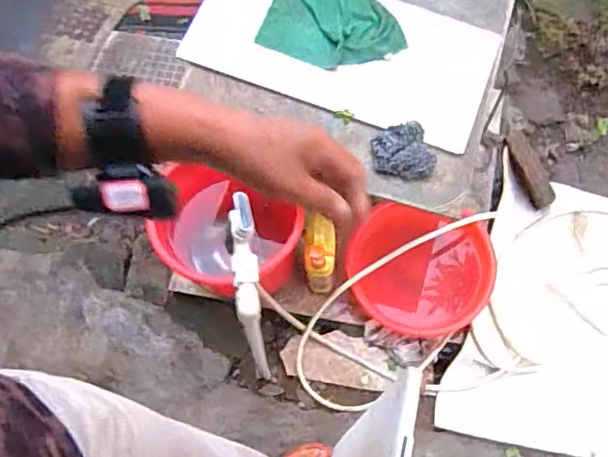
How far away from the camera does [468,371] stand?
1.27 metres

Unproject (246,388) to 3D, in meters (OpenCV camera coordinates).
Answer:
(-0.139, 0.409, 1.319)

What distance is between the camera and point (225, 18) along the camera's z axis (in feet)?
3.80

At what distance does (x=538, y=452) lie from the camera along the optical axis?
1.17 meters

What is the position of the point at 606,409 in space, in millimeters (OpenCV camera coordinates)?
(781, 465, 1238)

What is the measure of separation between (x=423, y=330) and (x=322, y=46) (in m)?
0.66

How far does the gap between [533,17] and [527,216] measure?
0.66 meters

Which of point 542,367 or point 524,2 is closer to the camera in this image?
point 542,367

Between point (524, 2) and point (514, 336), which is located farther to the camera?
point (524, 2)

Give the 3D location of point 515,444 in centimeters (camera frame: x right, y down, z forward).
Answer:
(51.6, 52.4, 118.1)

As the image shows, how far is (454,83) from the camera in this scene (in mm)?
1126

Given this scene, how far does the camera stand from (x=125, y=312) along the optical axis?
142.1 centimetres

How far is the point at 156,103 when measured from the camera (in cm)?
39.5

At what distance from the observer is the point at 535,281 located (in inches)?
56.57

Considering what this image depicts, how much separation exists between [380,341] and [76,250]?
0.86 metres

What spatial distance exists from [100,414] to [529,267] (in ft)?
4.06

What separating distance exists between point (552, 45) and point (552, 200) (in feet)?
1.66

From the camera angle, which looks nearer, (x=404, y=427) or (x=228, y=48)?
(x=404, y=427)

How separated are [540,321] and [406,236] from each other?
17.70 inches

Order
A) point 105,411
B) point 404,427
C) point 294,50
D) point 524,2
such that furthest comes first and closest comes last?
point 524,2
point 294,50
point 105,411
point 404,427

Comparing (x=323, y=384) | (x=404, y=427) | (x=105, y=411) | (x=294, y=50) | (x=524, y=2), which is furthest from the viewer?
(x=524, y=2)

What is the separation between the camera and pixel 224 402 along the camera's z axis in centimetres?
131.3

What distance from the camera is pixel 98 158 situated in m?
0.41
